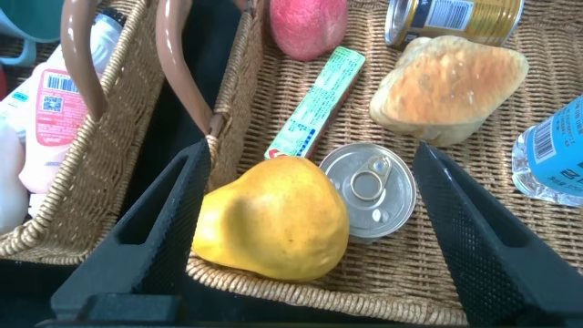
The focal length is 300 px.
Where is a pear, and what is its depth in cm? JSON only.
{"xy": [273, 219], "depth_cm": 14.4}
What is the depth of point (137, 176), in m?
0.247
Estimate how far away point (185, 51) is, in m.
0.300
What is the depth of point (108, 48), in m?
0.252
